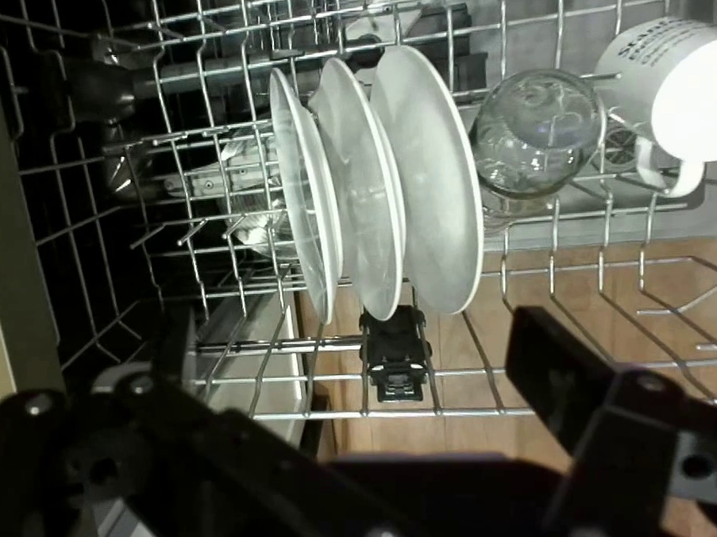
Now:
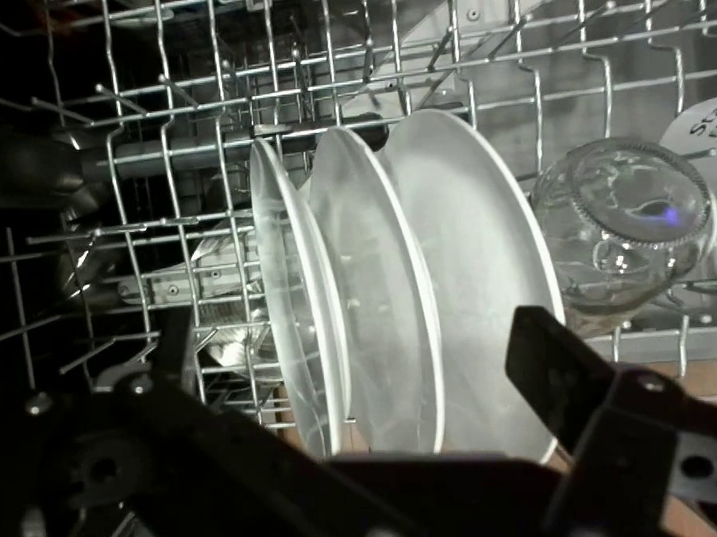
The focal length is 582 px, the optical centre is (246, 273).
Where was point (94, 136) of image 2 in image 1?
[140, 58]
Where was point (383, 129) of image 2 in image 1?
[379, 50]
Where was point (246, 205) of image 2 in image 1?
[266, 112]
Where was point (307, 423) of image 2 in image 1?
[315, 287]
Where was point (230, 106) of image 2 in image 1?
[253, 31]
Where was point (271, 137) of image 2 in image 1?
[287, 59]
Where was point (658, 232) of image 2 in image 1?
[563, 141]
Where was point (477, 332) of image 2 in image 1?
[437, 214]
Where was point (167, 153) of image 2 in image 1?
[202, 74]
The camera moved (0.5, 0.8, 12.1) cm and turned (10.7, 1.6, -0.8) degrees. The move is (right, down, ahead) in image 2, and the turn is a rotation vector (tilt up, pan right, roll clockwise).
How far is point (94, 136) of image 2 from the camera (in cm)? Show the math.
Match in image 1: (140, 58)
Lens distortion: small
Corrected for the turn = (140, 58) rotated by (-10.7, -1.6, 0.8) degrees = (131, 173)
Shift in x = 131 − 94 = 37 px
Pixels from centre = 131 − 246 = -115 px
Depth = (focal length × move right − pixels from centre × move ahead) ÷ shift = (582 × 0.5 − (-115) × 12.1) ÷ 37 = (291 − (-1391.5)) ÷ 37 = 1682.5 ÷ 37 = 45.5 cm
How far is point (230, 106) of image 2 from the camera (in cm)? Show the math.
Match in image 1: (253, 31)
Lens distortion: small
Corrected for the turn = (253, 31) rotated by (-10.7, -1.6, 0.8) degrees = (239, 151)
Shift in y = 151 − 106 = 45 px
Pixels from centre = 151 − 273 = -122 px
Depth = (focal length × move down − pixels from centre × move ahead) ÷ shift = (582 × 0.8 − (-122) × 12.1) ÷ 45 = (465.6 − (-1476.2)) ÷ 45 = 1941.8 ÷ 45 = 43.2 cm
